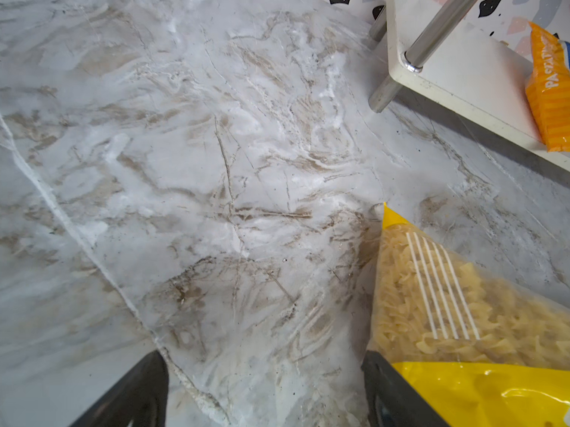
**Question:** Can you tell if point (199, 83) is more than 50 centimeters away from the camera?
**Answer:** no

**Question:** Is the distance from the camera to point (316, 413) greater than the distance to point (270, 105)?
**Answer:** no

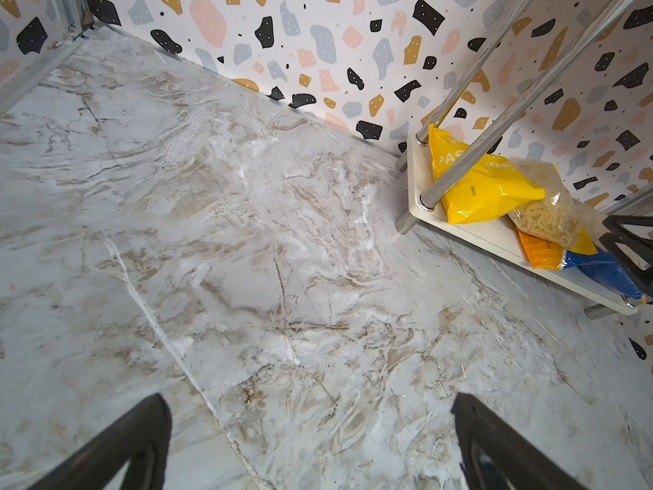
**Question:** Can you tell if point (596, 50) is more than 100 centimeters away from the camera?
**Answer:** no

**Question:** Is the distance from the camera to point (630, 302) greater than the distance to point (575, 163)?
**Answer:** no

